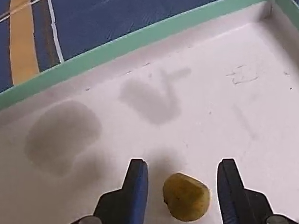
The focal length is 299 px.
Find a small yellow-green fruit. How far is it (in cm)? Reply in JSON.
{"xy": [186, 196], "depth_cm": 14.0}
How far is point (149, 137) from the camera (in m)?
0.181
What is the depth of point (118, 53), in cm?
19.1
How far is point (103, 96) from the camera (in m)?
0.199
